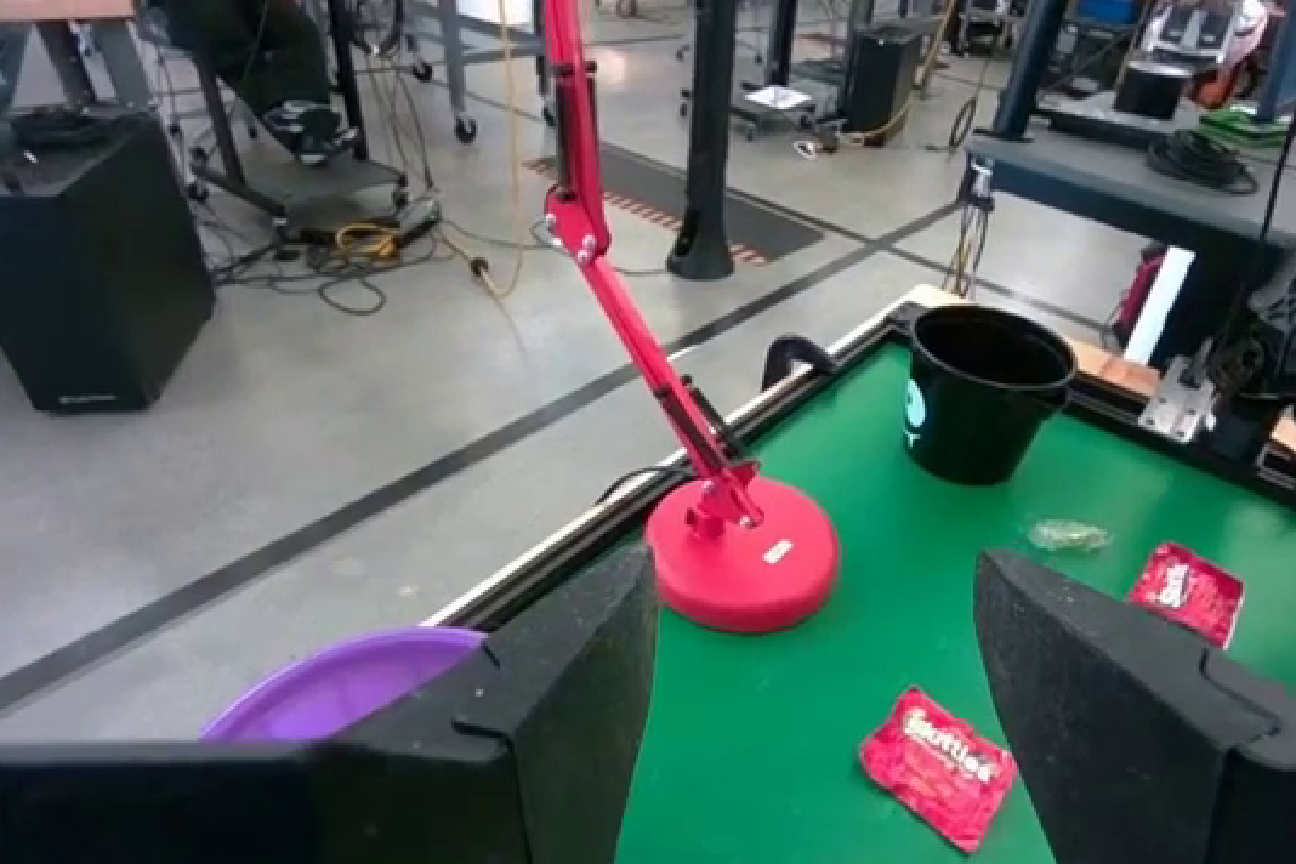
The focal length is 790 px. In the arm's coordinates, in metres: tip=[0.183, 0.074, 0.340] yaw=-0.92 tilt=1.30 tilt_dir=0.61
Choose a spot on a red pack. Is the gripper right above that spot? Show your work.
Red pack: pixel (947, 772)
Where the gripper would land: below the image
Offset right in the image: about 0.152 m
Offset up in the image: about 0.187 m
Image right, in the arm's axes = (cos(yaw), sin(yaw)) = (cos(-0.92), sin(-0.92)) = (0.606, -0.796)
Image up, in the arm's axes = (-sin(yaw), cos(yaw)) = (0.796, 0.606)
Move = offset right * image right + offset up * image up = 0.152 * (0.606, -0.796) + 0.187 * (0.796, 0.606) = (0.241, -0.008) m
Goal = tip + move = (0.183, 0.074) + (0.241, -0.008) = (0.424, 0.066) m
Length of the move = sqrt(0.241^2 + (-0.008)^2) = 0.241 m
Lined up (within 0.02 m)? 0.241 >= 0.02, so no
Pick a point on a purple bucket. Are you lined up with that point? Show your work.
Purple bucket: pixel (328, 690)
Where the gripper would land: below the image
Offset right in the image: about -0.170 m
Offset up in the image: about 0.141 m
Image right, in the arm's axes = (cos(yaw), sin(yaw)) = (cos(-0.92), sin(-0.92)) = (0.606, -0.796)
Image up, in the arm's axes = (-sin(yaw), cos(yaw)) = (0.796, 0.606)
Move = offset right * image right + offset up * image up = -0.170 * (0.606, -0.796) + 0.141 * (0.796, 0.606) = (0.009, 0.221) m
Goal = tip + move = (0.183, 0.074) + (0.009, 0.221) = (0.192, 0.295) m
Length of the move = sqrt(0.009^2 + 0.221^2) = 0.221 m
Lined up (within 0.02 m)? 0.221 >= 0.02, so no
